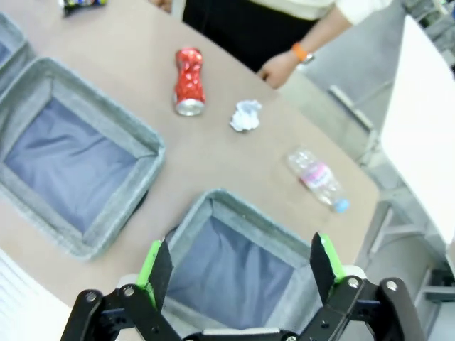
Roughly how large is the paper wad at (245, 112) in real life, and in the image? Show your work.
Physical size ≈ 6.2 cm
Edge pixels: (243, 131), (247, 100)
Apparent size = √((247 - 243)² + (131 - 100)²) = 31 px
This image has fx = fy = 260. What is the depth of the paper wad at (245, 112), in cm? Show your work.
Depth = focal length × physical size / apparent size = 260 × 6.2 / 31 = 52.0 cm
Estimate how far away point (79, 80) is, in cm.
34.3
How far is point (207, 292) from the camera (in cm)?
42.0
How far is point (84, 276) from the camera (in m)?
0.362
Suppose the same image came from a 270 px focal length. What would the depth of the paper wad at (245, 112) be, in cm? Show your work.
Depth = focal length × physical size / apparent size = 270 × 6.2 / 31 = 54.0 cm
